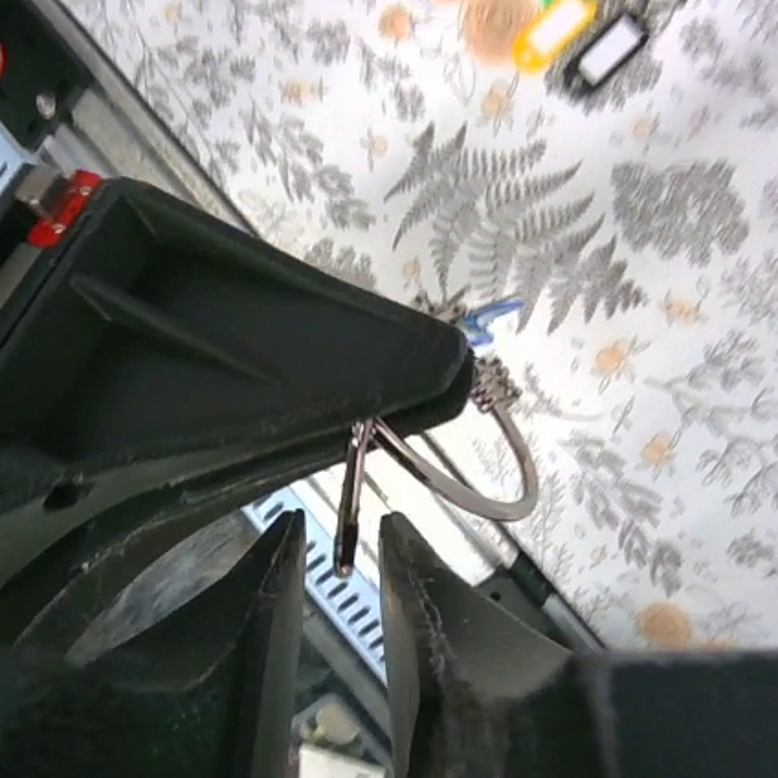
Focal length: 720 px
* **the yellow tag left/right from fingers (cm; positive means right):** 11.0
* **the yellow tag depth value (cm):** 37.4
